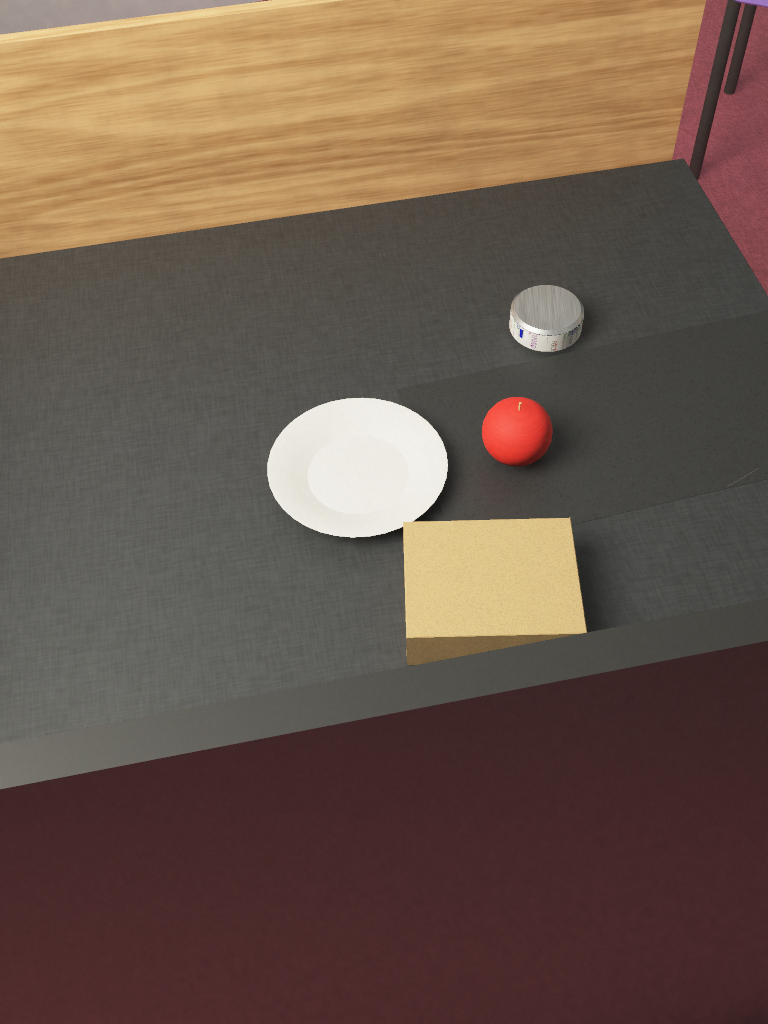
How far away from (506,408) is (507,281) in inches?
11.11

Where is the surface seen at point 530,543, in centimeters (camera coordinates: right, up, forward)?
(14.1, -3.0, 105.3)

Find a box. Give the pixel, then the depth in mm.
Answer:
(488,585), 1026 mm

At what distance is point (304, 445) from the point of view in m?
1.19

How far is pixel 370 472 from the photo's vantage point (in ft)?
3.85

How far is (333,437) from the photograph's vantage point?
3.942ft

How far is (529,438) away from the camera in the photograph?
3.699ft

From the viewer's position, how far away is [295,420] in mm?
1199

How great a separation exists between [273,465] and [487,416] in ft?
0.76

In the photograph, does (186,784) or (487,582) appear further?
(487,582)

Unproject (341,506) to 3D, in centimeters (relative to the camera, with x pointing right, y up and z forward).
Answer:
(-4.4, 0.6, 114.6)

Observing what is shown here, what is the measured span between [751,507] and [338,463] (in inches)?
17.12

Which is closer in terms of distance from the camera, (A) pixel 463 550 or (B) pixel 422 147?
(A) pixel 463 550

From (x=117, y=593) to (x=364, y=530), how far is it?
10.01 inches

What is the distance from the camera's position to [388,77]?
137.6 cm

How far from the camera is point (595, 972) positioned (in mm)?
880

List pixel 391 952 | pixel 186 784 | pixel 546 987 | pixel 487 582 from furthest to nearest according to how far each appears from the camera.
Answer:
1. pixel 487 582
2. pixel 546 987
3. pixel 391 952
4. pixel 186 784

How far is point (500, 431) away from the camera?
3.713 ft
